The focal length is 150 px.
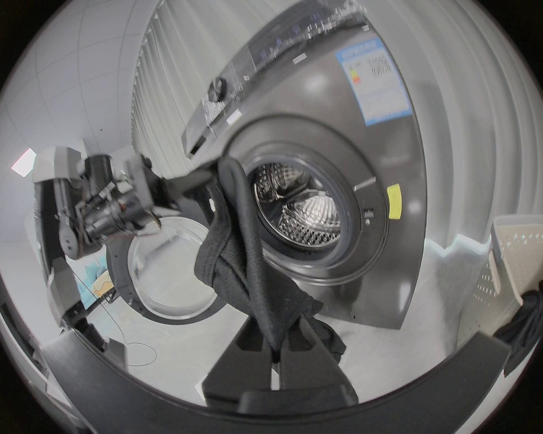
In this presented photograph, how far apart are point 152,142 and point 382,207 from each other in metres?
2.711

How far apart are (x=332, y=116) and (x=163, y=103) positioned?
1.769 metres

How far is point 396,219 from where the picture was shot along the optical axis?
19.7 cm

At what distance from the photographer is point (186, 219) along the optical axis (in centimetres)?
39.8

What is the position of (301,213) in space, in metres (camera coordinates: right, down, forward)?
(0.140, -0.018, 0.690)

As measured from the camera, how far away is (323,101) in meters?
0.171

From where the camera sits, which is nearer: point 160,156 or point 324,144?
point 324,144

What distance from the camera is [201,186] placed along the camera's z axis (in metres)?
0.180

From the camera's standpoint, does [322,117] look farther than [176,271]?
No

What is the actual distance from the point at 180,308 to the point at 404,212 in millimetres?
601

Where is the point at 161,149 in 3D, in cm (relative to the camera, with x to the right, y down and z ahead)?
(-147.8, -90.1, 156.9)

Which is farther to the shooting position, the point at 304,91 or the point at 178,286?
the point at 178,286

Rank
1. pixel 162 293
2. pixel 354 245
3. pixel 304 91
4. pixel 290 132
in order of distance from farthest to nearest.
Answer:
pixel 162 293, pixel 354 245, pixel 290 132, pixel 304 91

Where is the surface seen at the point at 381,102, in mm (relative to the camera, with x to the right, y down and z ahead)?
(140, -147, 130)

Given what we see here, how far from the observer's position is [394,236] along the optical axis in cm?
21.2

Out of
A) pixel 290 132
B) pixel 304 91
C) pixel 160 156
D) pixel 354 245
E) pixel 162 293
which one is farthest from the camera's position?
pixel 160 156

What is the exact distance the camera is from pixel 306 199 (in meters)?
0.650

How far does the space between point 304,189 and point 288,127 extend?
0.409m

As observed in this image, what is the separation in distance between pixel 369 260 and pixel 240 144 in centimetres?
38.5

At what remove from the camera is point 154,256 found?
1.159 feet

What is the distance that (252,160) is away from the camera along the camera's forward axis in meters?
0.318

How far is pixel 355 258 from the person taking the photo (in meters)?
0.295

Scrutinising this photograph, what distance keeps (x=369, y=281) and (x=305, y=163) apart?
12.03 inches
